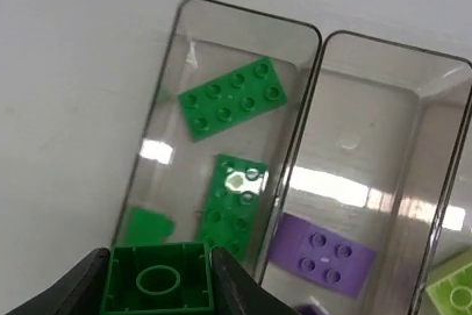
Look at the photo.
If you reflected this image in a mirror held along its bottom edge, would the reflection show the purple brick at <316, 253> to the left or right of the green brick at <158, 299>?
right
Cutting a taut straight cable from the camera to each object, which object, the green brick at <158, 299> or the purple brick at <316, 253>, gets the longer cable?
the purple brick
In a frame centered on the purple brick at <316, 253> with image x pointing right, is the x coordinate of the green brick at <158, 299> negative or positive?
negative
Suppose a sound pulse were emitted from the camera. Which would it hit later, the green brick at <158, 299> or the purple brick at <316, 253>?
the purple brick
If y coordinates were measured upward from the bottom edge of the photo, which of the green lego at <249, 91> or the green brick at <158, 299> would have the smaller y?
the green brick
